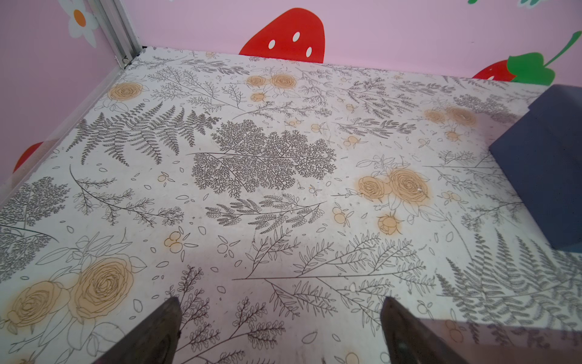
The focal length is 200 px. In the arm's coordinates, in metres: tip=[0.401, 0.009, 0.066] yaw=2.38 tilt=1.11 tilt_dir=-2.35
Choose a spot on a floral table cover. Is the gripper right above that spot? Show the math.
Floral table cover: at (277, 191)
Spot straight below the gripper: (277, 324)
Offset right in the image ≈ 0.000 m
Offset up in the image ≈ 0.105 m
Image right, in the arm's axes = (cos(yaw), sin(yaw)) = (cos(2.38), sin(2.38)) = (-0.724, 0.690)
Image up, in the arm's axes = (-sin(yaw), cos(yaw)) = (-0.690, -0.724)
Move = offset right × image right + offset up × image up = 0.000 × (-0.724, 0.690) + 0.105 × (-0.690, -0.724) = (-0.072, -0.076) m
New position = tip + move = (0.401, 0.009) + (-0.072, -0.076) = (0.329, -0.067) m
Length of the move = √((-0.072)² + (-0.076)²) = 0.105 m
Lined up (within 0.02 m)? 0.105 ≥ 0.02, so no
